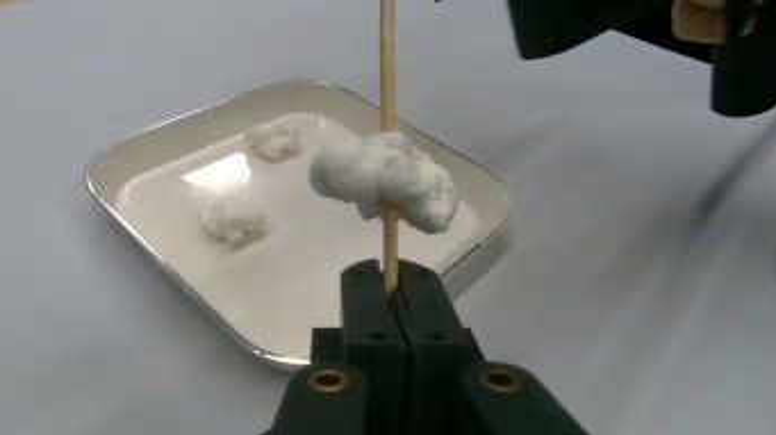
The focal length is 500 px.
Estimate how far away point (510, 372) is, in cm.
7.2
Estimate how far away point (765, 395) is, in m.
0.189
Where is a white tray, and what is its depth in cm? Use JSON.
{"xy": [262, 278], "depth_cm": 20.0}
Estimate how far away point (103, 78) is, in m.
0.297
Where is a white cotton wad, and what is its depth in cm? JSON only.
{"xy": [233, 217], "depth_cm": 20.2}
